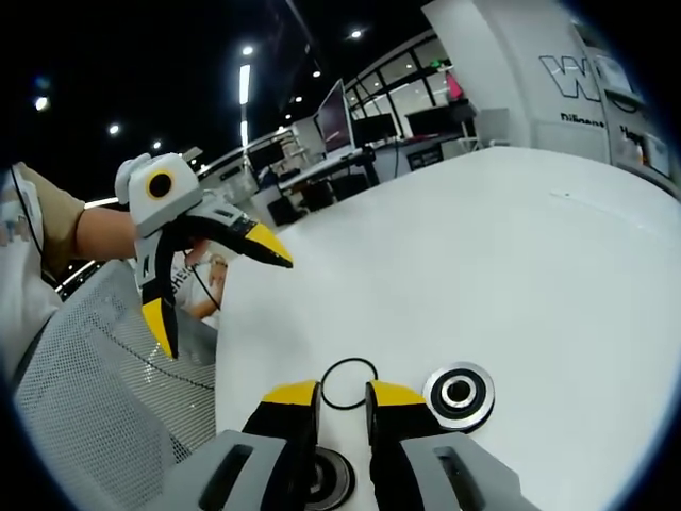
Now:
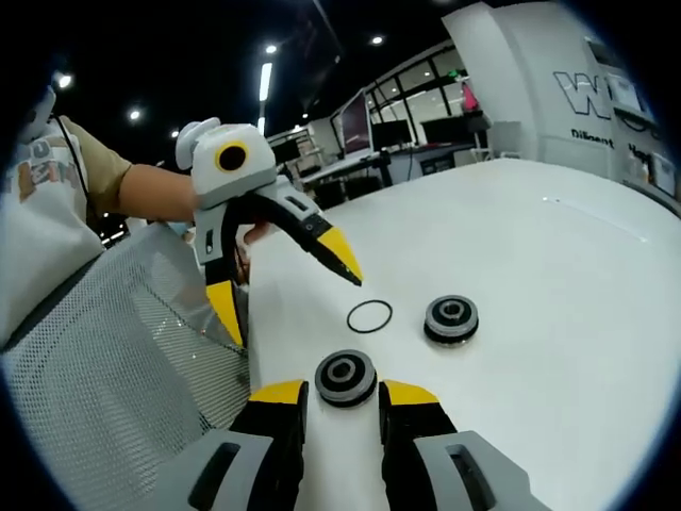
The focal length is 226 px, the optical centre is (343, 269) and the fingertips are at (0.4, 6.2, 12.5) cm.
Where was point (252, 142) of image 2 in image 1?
[176, 167]
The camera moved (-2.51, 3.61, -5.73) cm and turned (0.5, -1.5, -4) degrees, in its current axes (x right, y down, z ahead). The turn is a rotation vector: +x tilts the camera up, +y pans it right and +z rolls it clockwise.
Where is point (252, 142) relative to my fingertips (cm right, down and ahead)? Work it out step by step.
Same point in image 1: (176, 167)
Lens distortion: too large to triangulate
Depth ~ 15.1 cm
Right of the camera ~ -7.3 cm
Down from the camera ~ -10.3 cm
Offset = (right, down, depth) - fingertips = (-7.3, -10.3, 15.1) - (0.4, 6.2, 12.5) = (-7.7, -16.5, 2.6) cm
Would closing now pinch that exact spot? no
